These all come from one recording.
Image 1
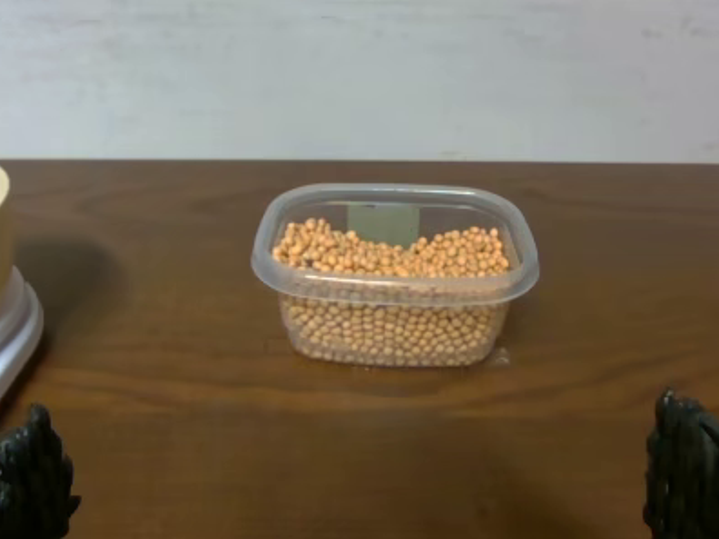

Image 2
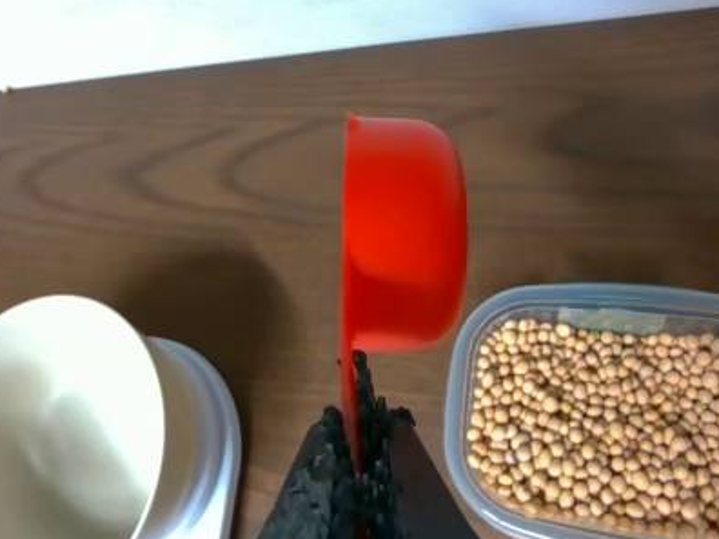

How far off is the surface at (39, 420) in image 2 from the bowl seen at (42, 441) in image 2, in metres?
0.014 meters

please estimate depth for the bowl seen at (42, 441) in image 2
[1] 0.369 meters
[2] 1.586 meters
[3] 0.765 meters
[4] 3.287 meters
[1]

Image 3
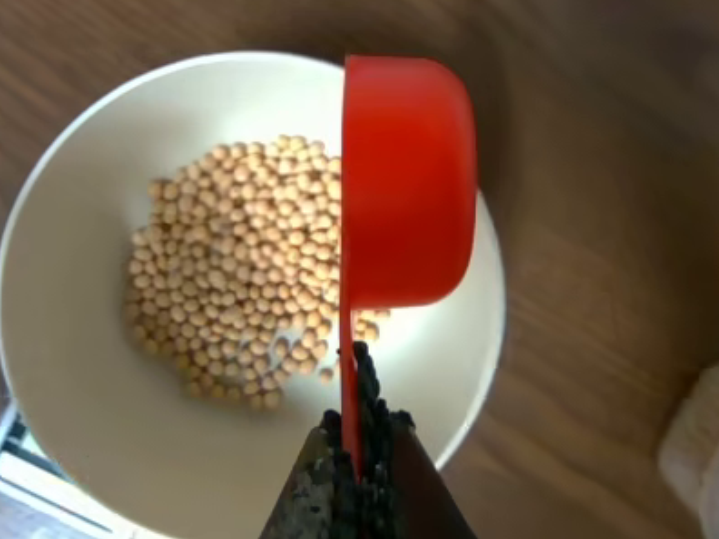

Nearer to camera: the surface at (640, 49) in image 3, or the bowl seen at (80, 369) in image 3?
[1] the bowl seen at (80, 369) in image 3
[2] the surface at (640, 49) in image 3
[1]

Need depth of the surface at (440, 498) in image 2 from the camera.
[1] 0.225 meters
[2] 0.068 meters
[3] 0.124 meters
[2]

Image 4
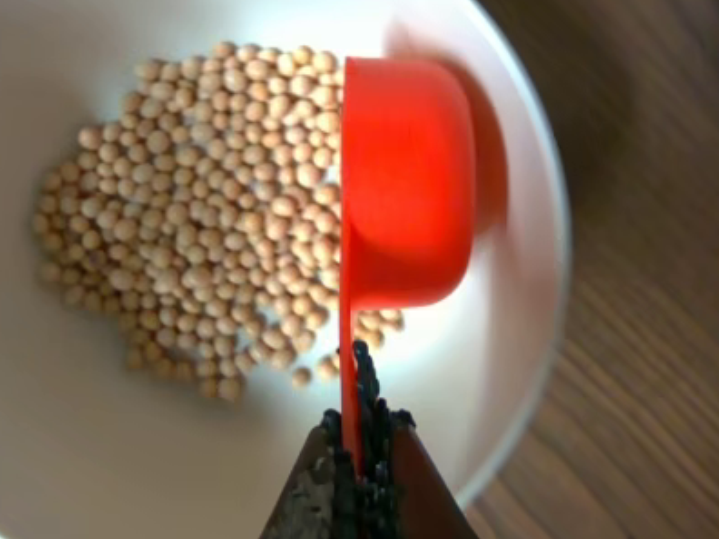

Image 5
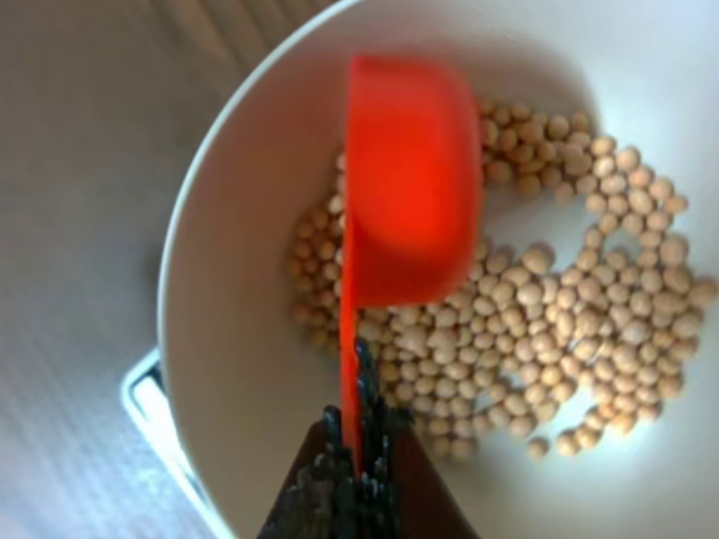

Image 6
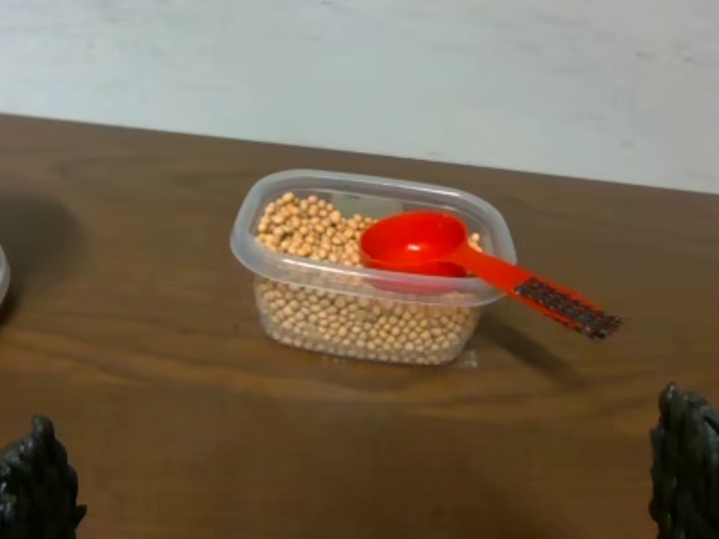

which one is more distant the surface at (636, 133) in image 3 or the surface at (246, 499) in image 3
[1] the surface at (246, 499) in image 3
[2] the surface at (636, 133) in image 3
[2]

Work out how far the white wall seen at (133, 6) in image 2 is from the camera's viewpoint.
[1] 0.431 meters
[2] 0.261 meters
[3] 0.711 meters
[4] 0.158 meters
[1]

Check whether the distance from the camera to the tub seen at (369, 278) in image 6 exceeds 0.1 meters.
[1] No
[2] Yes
[2]

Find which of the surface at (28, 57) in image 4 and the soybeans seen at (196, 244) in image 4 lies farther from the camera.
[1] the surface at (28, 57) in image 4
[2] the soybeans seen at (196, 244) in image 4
[2]

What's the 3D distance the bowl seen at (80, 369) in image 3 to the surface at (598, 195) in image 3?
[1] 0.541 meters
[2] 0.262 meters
[2]

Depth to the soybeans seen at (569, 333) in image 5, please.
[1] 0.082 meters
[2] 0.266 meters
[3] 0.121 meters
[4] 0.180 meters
[4]

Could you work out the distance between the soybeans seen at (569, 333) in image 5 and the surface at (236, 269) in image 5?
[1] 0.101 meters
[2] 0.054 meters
[1]

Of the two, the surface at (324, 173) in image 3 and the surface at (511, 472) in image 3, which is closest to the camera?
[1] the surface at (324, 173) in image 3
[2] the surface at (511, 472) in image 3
[1]

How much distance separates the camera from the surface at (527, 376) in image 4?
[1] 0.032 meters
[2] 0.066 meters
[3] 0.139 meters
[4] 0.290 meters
[3]

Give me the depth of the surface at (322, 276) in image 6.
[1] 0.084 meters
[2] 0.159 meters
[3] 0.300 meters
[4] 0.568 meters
[3]

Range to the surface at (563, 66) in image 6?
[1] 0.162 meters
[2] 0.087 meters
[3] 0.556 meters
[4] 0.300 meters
[3]

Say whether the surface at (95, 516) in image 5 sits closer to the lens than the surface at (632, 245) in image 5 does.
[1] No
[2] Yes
[1]

